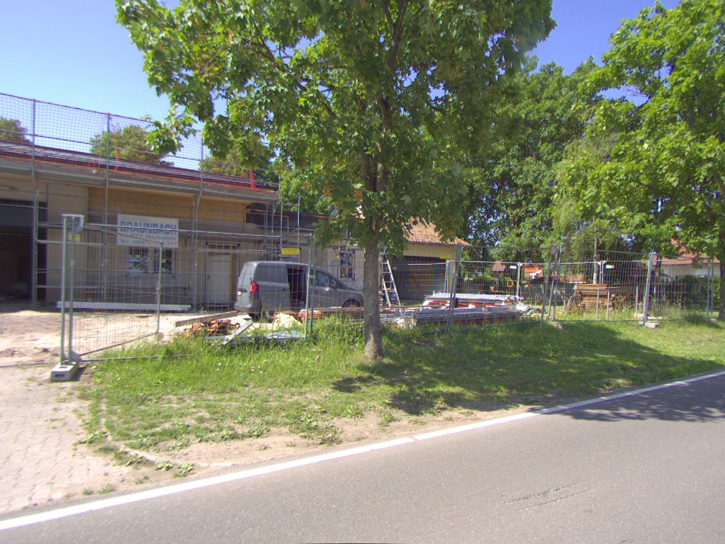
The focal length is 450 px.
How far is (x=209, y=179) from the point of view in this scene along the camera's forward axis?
1715cm

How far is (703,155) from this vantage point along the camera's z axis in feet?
35.1

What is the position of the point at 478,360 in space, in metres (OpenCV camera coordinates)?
(2.01, 1.47, 7.76)

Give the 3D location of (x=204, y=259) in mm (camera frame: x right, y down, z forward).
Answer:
(-6914, -507, 19397)

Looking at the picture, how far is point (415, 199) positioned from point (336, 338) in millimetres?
2810

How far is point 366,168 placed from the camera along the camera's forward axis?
25.6 feet

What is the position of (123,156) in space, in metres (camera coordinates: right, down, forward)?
(-8.06, -3.73, 14.92)

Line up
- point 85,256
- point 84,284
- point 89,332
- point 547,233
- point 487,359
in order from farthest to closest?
point 547,233 → point 85,256 → point 84,284 → point 89,332 → point 487,359

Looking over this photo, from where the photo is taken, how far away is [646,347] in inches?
387

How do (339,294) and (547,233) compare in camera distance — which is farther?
(547,233)

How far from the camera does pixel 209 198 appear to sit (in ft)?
63.7

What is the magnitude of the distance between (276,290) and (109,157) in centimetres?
722

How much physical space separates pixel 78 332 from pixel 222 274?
10.2m

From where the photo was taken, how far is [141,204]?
18.0m

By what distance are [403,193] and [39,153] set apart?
13.3 m

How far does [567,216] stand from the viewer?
2671 centimetres

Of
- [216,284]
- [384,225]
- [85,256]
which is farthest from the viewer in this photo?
[216,284]

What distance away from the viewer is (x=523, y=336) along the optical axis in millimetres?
9607

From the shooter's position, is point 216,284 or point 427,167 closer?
point 427,167

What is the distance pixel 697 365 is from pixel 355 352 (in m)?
6.60

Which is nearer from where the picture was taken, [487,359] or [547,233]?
[487,359]

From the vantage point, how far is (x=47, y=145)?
13.8 m

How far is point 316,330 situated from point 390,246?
2.24m
